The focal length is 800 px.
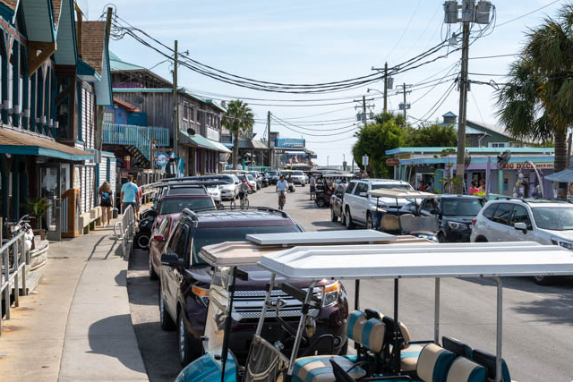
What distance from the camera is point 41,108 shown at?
82.5 feet

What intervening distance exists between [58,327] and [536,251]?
8.61 meters

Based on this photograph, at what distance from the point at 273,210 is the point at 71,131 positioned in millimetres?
18046

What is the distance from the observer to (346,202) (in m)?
31.8

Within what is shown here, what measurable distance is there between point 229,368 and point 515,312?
872cm

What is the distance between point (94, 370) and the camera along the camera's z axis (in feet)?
31.2

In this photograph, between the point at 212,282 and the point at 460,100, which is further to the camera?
the point at 460,100

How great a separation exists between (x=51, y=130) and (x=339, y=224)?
41.6ft

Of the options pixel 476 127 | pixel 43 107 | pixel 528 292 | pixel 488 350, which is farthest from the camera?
pixel 476 127

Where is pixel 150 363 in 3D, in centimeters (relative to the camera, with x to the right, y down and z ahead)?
(-180, 229, 1055)

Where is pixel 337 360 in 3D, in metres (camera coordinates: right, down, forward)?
(0.40, 1.34, 6.33)

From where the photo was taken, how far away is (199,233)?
11092 mm

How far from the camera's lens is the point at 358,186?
3110 centimetres

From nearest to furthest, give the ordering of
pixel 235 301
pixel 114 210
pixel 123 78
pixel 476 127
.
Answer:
pixel 235 301, pixel 114 210, pixel 123 78, pixel 476 127

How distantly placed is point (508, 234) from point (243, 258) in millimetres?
14294

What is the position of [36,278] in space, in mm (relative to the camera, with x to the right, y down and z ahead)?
(-4961, 1739, 15760)

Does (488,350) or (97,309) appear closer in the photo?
(488,350)

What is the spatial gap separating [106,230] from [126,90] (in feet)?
108

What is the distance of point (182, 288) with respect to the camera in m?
10.2

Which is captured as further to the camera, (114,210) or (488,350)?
(114,210)

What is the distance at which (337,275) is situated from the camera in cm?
463

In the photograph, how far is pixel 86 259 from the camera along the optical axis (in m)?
20.7

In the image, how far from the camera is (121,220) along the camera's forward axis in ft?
76.0
